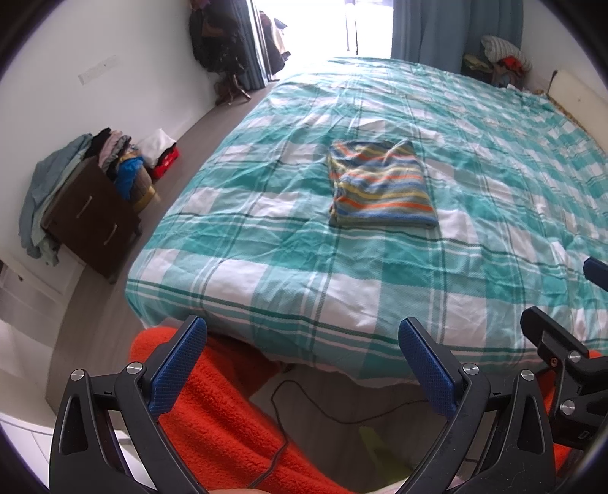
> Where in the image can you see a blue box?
no blue box visible
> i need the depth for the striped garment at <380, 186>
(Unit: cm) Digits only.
39.6
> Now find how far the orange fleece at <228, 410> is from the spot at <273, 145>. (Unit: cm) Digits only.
55.5
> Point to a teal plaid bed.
<266, 243>
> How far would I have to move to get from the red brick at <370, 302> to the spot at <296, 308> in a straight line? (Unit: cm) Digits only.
not in this picture
